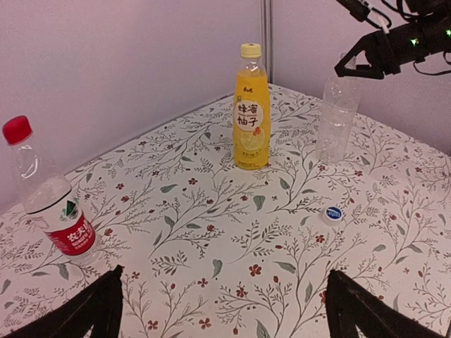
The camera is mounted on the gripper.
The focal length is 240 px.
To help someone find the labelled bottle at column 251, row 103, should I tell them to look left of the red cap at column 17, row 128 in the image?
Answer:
no
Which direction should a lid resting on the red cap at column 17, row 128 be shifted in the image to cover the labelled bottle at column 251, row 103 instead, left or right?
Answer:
right
